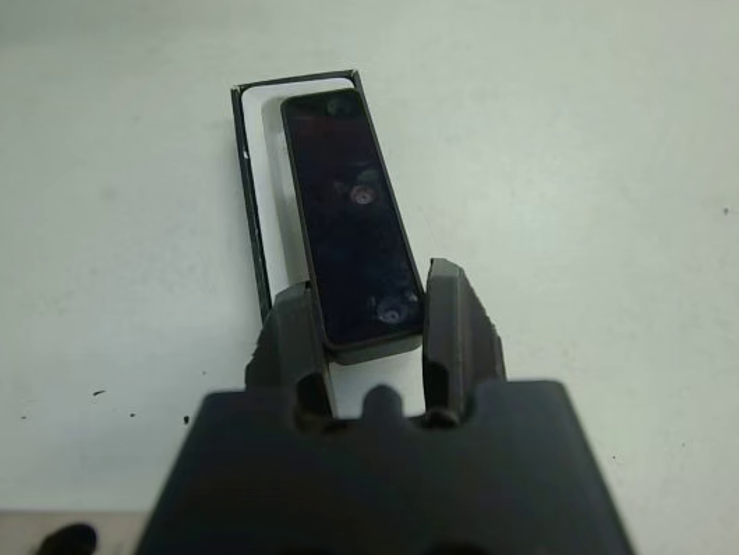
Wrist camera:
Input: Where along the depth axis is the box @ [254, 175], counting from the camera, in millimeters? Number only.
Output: 150
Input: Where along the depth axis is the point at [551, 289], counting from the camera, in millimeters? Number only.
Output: 157
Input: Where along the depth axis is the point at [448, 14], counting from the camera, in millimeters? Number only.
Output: 210
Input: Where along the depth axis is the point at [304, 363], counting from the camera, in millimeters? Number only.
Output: 84
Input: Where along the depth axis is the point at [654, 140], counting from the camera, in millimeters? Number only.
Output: 182
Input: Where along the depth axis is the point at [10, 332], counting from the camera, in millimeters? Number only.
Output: 153
